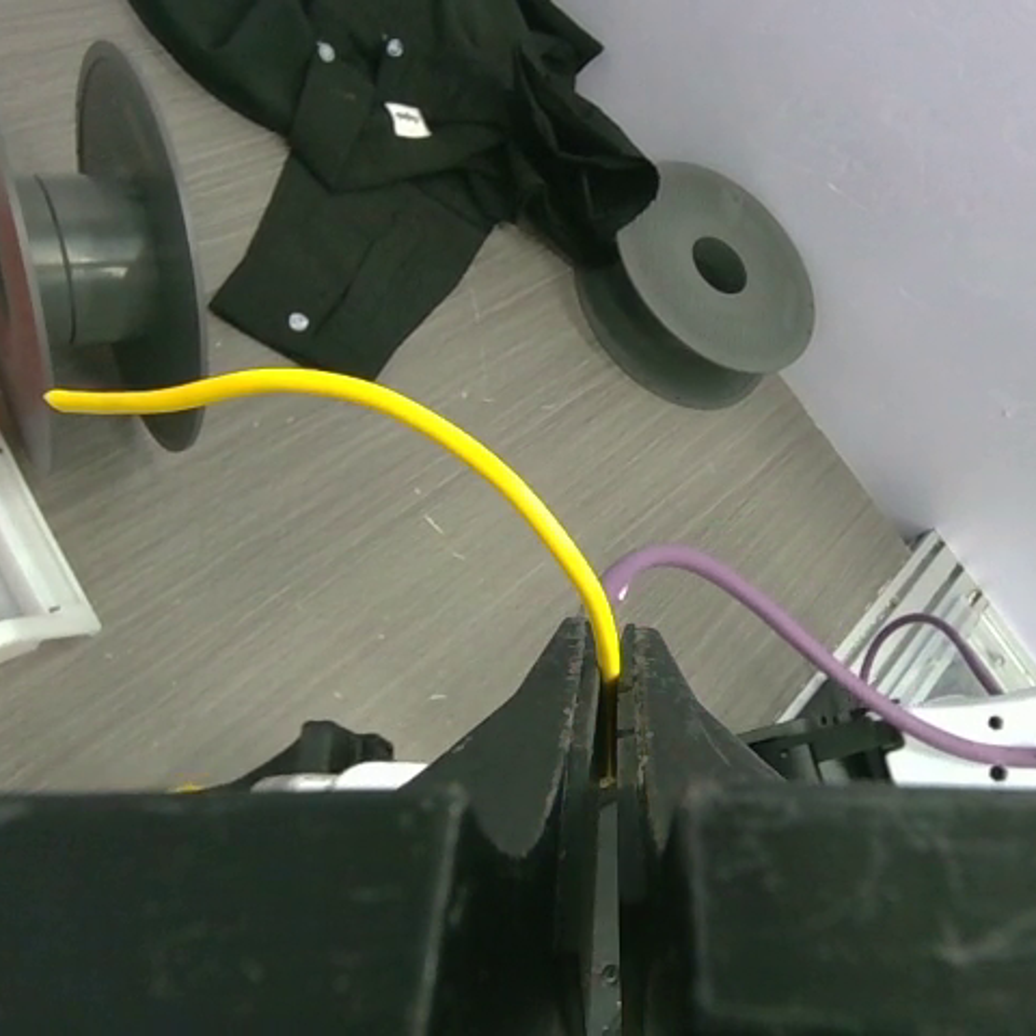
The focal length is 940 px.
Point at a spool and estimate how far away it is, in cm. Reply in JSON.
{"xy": [698, 311], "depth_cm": 72.9}
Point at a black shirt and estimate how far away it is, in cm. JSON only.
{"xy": [450, 141], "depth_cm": 70.8}
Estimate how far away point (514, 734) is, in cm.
9.5
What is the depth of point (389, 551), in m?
0.59
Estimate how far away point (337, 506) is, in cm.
58.8
